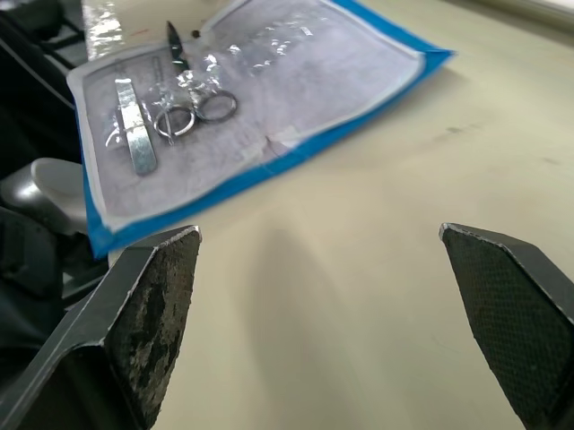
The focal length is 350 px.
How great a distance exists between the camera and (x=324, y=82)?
0.579 ft

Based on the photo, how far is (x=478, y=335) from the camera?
80 millimetres

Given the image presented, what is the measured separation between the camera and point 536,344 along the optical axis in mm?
63

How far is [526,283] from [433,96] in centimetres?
12.1

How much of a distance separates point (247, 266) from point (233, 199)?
0.109ft

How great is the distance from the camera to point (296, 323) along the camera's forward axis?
0.114 m

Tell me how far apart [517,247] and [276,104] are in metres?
0.129

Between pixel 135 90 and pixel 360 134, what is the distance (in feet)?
0.441

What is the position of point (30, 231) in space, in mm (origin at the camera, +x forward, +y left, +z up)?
(315, 235, -19)

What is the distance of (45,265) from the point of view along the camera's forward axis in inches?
12.14

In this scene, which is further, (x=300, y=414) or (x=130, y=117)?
(x=130, y=117)

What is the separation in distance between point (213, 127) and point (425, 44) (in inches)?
4.58

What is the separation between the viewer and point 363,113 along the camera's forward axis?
0.158m

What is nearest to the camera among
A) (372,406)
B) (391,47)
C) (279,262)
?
(372,406)

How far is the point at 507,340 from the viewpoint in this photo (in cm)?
7.0

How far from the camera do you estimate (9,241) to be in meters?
0.280

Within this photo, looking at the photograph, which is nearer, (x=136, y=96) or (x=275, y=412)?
(x=275, y=412)

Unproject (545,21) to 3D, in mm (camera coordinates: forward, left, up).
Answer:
(186, -137, 101)

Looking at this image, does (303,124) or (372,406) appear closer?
(372,406)

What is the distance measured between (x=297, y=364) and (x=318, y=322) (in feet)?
0.047

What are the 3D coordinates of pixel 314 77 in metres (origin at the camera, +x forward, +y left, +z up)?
(0.181, -0.013, 0.069)

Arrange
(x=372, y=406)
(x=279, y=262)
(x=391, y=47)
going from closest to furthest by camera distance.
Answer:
(x=372, y=406) < (x=279, y=262) < (x=391, y=47)

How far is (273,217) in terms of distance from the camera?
140 millimetres
